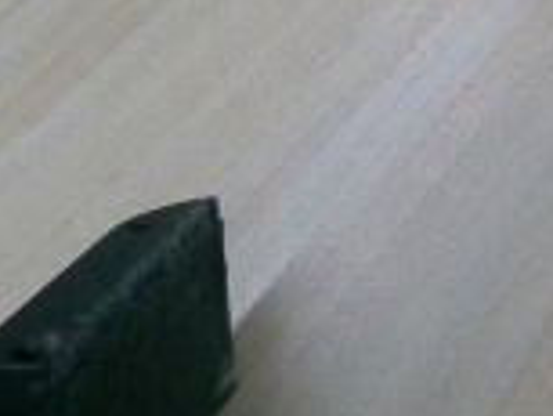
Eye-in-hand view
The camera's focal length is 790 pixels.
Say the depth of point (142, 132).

About 12.8 cm

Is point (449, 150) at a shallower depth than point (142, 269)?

No

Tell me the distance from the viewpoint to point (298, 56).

About 12.9 cm

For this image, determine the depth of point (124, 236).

About 8.4 cm

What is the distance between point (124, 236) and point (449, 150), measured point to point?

About 5.3 cm

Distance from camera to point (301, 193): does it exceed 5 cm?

Yes

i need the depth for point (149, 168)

About 12.5 cm

